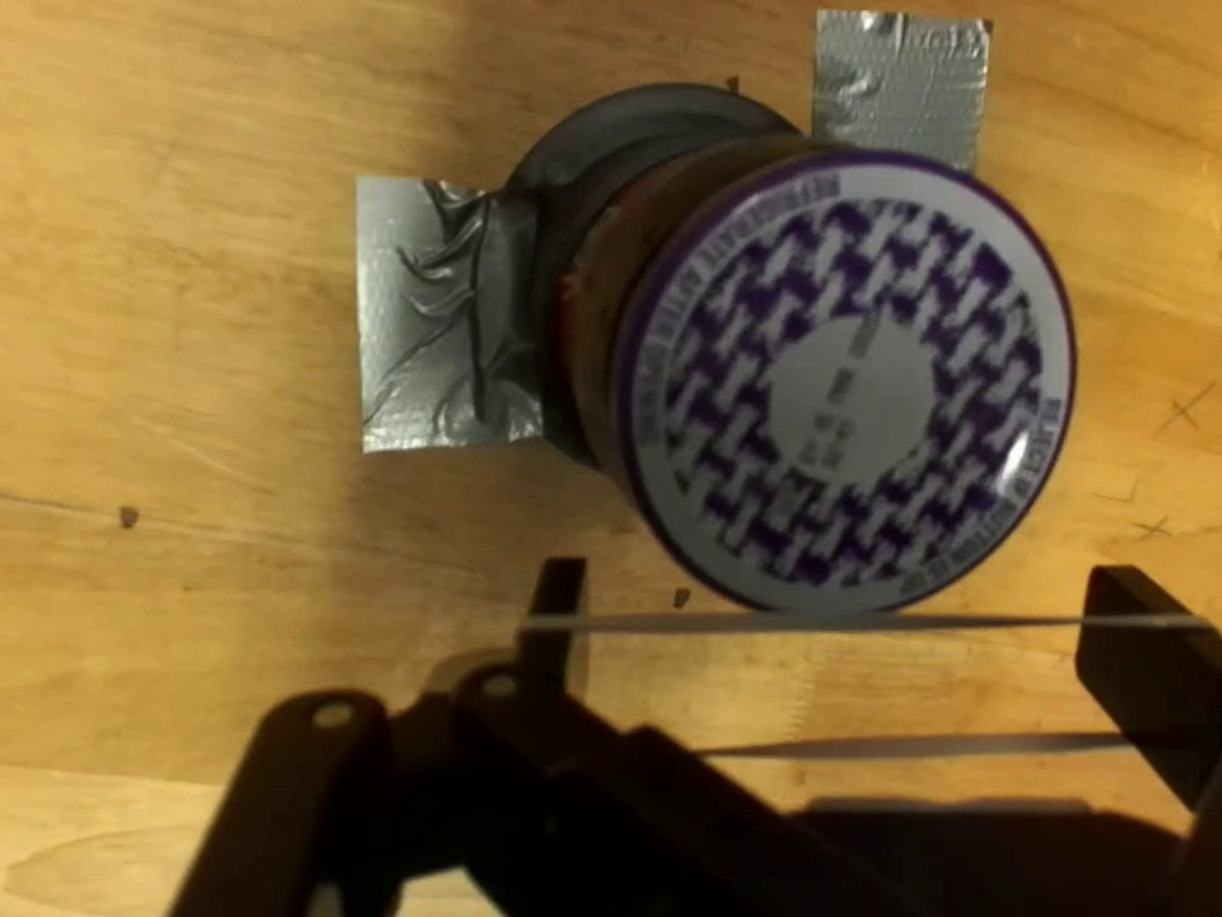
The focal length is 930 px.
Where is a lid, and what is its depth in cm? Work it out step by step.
Location: (847, 352)
Edges: (842, 150), (842, 611)
Span in the image = 611 - 150 = 461 px
Real span ≈ 6.5 cm
Distance from the camera = focal length * real span / span in the image = 930 * 6.5 / 461 = 13.1 cm
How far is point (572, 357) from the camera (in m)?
0.159
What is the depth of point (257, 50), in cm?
22.5
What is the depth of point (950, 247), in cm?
12.8
